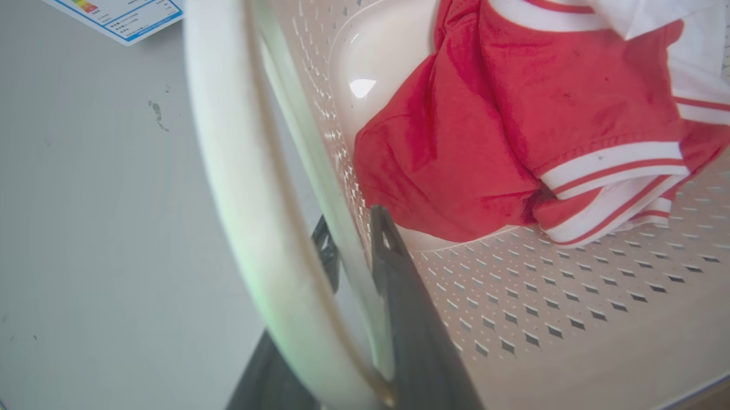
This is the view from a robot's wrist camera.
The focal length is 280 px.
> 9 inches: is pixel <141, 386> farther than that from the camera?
Yep
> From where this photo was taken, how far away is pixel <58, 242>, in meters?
Pixel <58, 242> sits about 0.365 meters away.
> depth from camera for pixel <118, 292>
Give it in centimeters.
I'd say 37.4 centimeters.
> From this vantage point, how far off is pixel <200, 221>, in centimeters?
It's 36.4 centimeters away.
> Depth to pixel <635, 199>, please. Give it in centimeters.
About 15.9 centimeters from the camera.
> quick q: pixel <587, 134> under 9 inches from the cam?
Yep
